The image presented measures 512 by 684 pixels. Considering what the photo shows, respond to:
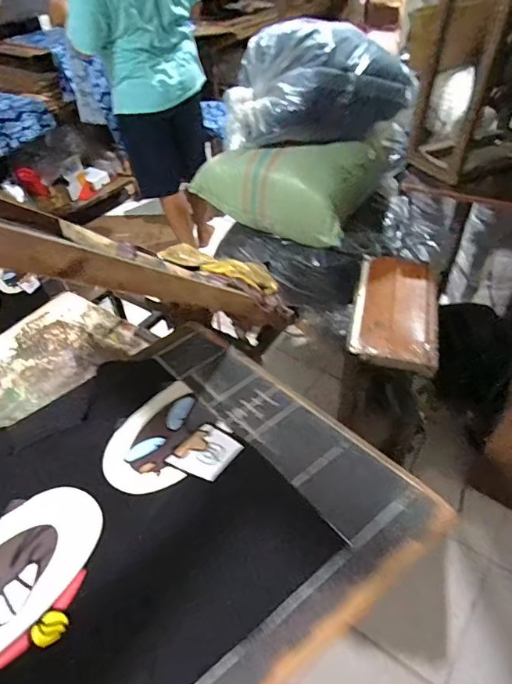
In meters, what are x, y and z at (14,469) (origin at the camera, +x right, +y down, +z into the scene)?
(-0.362, 0.191, 0.654)

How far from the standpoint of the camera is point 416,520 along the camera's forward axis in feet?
1.498

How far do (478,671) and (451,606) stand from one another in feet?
0.496

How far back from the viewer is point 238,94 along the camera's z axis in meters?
1.479

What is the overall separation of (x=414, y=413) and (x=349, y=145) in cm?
92.4

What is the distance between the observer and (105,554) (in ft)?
1.678

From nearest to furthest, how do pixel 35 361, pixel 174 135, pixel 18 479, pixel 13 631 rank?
pixel 13 631, pixel 18 479, pixel 35 361, pixel 174 135

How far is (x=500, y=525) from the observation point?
1.411 meters

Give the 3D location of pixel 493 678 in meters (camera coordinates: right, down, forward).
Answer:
(0.615, 0.869, 1.133)

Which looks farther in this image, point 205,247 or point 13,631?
point 205,247

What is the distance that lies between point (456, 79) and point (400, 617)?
83.45 inches

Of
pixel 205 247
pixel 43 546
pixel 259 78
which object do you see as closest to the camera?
pixel 43 546

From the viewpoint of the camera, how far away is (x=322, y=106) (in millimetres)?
1383

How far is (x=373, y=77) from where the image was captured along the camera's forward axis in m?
1.434

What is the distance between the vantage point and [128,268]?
1.780 ft

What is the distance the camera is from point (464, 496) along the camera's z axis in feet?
4.783

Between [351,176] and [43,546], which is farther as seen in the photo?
[351,176]

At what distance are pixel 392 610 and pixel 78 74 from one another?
2667 mm

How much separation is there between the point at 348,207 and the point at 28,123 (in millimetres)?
1725

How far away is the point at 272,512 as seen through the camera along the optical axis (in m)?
0.512

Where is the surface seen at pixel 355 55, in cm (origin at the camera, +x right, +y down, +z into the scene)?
(32.0, -92.5, 146.4)

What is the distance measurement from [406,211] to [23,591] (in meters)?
1.828

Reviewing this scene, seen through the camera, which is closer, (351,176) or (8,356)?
(8,356)
